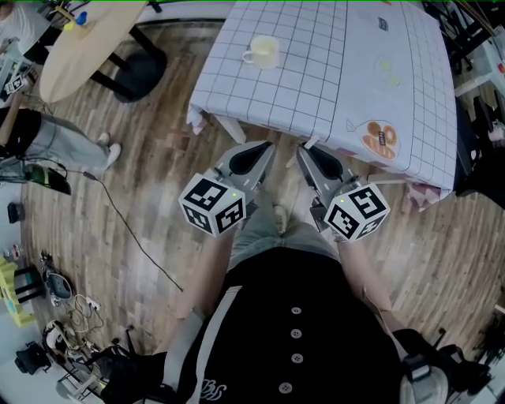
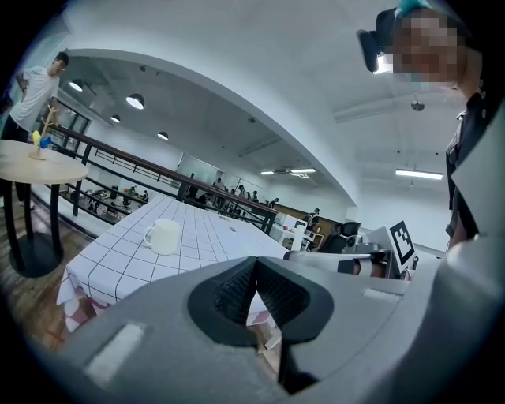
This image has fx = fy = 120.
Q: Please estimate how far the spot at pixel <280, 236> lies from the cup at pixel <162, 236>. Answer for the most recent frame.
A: Approximately 161 centimeters
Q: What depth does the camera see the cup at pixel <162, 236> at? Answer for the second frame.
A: Approximately 28 centimeters
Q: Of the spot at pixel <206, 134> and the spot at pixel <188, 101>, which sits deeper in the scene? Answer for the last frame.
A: The spot at pixel <206, 134>
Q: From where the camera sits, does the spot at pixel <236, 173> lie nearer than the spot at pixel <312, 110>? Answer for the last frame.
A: No
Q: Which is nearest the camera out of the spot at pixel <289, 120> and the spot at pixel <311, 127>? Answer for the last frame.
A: The spot at pixel <289, 120>
